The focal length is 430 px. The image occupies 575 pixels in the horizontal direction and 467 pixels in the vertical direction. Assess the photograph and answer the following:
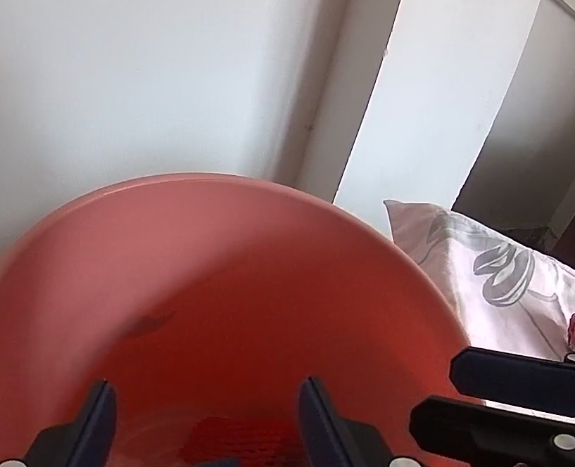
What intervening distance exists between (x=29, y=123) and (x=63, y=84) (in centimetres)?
6.7

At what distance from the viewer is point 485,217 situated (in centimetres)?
129.2

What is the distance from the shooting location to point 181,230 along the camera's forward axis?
0.812 feet

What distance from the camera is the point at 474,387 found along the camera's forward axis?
142 mm

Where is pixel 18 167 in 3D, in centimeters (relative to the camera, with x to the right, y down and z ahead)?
(-34.6, -9.6, 48.5)

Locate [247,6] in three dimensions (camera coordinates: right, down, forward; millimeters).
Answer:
(-39, -286, 492)

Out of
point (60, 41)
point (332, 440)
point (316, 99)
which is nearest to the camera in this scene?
point (332, 440)

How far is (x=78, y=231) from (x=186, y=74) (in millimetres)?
383

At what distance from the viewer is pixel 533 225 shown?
148.9cm

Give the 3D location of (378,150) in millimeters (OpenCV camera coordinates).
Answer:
(127, -116, 587)

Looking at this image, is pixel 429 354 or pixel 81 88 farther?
pixel 81 88

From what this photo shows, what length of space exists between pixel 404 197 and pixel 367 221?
7.3cm

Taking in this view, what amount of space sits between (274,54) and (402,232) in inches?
13.21

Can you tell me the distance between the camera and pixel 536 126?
1110mm

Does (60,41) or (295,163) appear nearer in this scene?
(60,41)

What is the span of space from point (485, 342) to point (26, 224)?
1.920 ft

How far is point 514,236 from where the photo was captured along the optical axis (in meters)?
1.38

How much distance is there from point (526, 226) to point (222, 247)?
1.53 metres

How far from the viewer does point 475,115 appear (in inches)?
24.49

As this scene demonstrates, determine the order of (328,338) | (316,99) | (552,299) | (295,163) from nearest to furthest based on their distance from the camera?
(328,338) < (552,299) < (316,99) < (295,163)

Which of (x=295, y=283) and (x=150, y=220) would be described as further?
(x=295, y=283)

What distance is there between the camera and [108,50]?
452mm

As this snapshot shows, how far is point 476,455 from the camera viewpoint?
3.86 inches
